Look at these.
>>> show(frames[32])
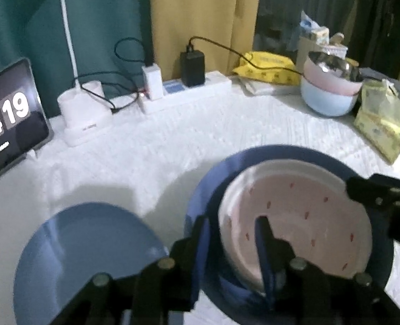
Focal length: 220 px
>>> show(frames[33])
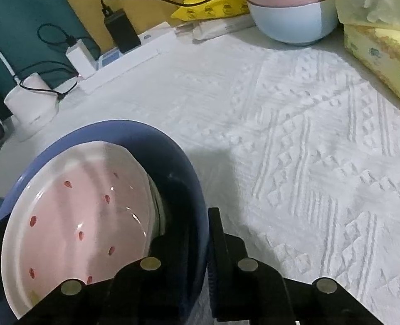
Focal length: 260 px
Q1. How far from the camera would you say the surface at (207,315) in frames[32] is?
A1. 16.4 cm

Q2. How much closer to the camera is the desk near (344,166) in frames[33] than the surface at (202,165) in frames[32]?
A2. 12.4 cm

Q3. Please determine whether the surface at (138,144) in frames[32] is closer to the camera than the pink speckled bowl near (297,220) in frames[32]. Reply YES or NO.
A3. NO

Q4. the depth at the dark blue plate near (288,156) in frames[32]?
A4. 19.6 cm

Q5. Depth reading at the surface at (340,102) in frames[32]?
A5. 31.4 cm

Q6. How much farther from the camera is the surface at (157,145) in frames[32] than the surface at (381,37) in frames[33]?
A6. 16.5 cm

